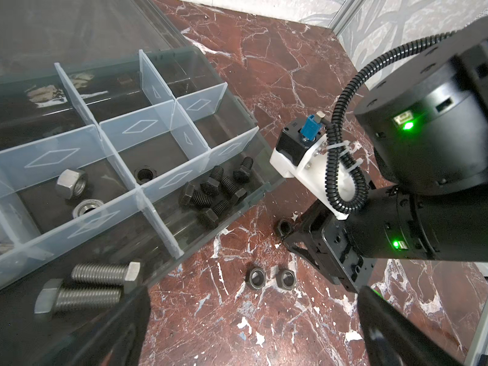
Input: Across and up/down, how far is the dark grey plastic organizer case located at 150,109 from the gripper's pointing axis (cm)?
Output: Left 10 centimeters, up 6 centimeters.
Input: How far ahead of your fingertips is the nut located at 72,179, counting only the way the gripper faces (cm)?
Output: 10 centimeters.
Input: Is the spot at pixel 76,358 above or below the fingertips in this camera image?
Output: Below.
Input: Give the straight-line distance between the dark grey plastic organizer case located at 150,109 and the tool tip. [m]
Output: 0.19 meters.
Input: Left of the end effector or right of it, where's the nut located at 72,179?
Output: Left.
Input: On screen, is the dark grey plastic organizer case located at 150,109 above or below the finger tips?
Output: Above.
